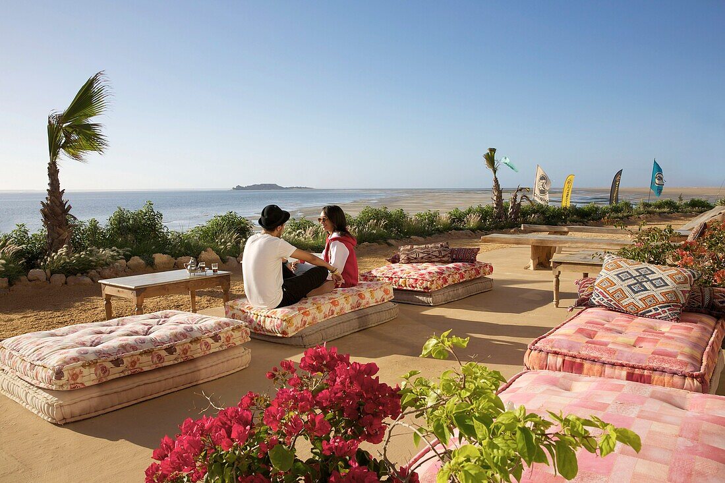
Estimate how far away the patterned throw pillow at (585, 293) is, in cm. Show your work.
Edge pixels: (585, 277), (585, 306)
True size: about 27.3 cm
Size in the image = 306 - 277 = 29 px
Focal length: about 530 px
Distance = focal length * true size / size in the image = 530 * 27.3 / 29 = 498.9 cm
